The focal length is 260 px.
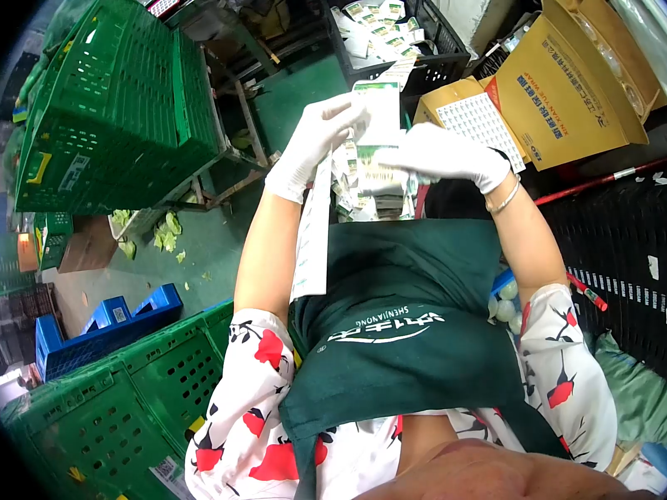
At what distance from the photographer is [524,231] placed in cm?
25.5

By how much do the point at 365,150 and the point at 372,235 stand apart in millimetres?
228

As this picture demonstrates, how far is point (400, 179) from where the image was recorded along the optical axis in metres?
0.31

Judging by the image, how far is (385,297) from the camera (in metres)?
0.41

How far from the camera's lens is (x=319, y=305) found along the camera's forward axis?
1.727 feet

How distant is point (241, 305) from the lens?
0.34 metres

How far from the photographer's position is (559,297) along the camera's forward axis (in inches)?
9.17

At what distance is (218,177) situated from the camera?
123.1cm

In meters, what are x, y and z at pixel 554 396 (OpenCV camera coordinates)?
(0.196, 0.136, 0.137)

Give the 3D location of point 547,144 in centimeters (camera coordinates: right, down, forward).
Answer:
(59.3, -30.0, 48.8)

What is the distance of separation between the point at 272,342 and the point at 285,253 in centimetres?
11.9

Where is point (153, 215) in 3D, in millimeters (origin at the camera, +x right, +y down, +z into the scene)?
(-1083, -203, 1256)

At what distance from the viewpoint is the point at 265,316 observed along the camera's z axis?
0.33m

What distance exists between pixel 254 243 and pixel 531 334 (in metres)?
0.37

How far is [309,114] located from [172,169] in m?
0.58

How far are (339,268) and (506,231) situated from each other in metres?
0.32

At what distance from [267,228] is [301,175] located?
0.08 metres

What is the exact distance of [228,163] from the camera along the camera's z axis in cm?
120.4
